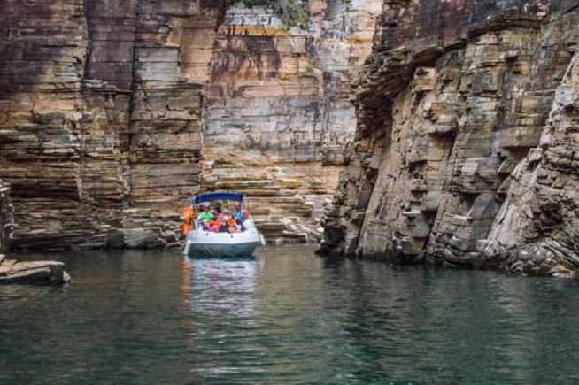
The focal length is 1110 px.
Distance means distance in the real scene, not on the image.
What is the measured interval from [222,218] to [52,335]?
26820 millimetres

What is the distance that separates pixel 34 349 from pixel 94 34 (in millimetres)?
35550

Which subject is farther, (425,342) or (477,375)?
(425,342)

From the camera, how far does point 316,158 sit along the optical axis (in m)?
60.7

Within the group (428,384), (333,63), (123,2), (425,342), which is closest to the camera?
(428,384)

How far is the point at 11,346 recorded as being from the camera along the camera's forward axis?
15.1m

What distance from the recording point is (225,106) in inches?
2404

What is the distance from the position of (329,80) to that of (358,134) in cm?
1842

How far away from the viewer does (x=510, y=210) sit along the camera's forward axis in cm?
3058

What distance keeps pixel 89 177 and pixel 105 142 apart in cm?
162

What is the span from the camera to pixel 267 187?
2337 inches

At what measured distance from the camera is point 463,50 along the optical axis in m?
35.3

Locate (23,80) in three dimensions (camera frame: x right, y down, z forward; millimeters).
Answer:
(-10833, -4595, 45796)

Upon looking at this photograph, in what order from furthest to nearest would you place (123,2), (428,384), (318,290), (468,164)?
(123,2) > (468,164) > (318,290) > (428,384)

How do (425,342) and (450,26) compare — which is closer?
(425,342)

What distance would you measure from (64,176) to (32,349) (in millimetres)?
31767

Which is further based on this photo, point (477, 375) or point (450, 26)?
point (450, 26)

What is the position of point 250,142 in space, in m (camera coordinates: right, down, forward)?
(-2.13, -2.70, 60.42)

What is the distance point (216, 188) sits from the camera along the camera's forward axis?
5868cm

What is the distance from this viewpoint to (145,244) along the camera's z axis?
49180mm

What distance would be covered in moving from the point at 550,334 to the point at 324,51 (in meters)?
48.6

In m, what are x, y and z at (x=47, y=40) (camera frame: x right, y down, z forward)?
(-9.94, -6.27, 46.04)

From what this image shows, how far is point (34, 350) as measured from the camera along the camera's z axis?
14.8 m
